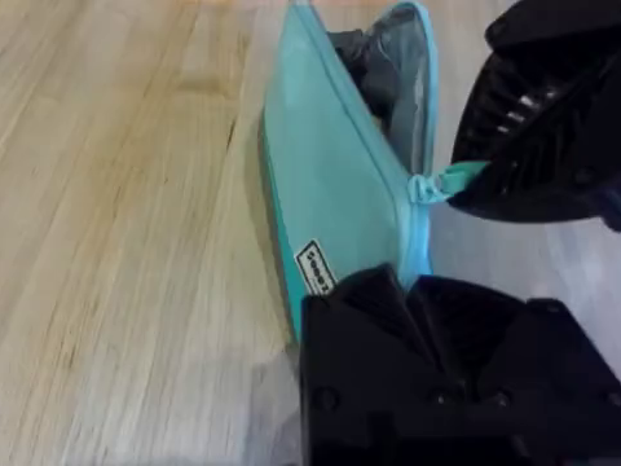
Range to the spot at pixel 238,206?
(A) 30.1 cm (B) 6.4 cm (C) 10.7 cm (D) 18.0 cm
A
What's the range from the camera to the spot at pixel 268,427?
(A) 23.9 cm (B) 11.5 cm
A
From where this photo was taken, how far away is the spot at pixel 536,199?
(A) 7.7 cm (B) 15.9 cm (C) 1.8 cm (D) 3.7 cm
B
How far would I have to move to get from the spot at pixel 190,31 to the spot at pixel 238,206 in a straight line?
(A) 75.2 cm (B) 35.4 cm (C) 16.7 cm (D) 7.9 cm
C
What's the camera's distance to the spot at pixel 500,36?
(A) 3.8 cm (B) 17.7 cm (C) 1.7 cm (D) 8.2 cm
B
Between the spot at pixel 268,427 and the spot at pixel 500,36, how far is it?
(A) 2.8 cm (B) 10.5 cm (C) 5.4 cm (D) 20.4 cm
D
